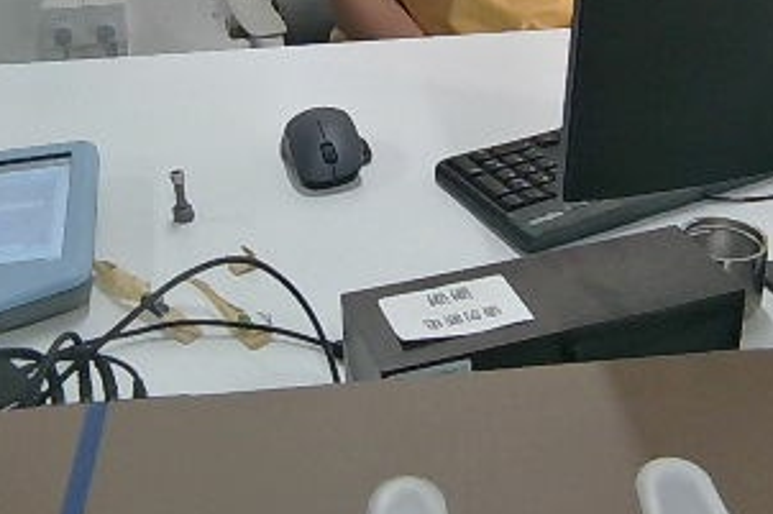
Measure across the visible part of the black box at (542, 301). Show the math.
True span ≈ 23.5 cm
Edge pixels: (344, 318), (740, 285)
Span in pixels = sqrt((740 - 344)^2 + (318 - 285)^2) = 397 px
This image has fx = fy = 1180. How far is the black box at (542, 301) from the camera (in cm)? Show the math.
Depth = focal length * true span / span in pixels = 1180 * 23.5 / 397 = 69.8 cm
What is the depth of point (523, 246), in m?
0.86
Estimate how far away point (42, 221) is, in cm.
87.5
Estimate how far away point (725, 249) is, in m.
0.80
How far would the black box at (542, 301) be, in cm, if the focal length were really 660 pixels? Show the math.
Depth = focal length * true span / span in pixels = 660 * 23.5 / 397 = 39.1 cm
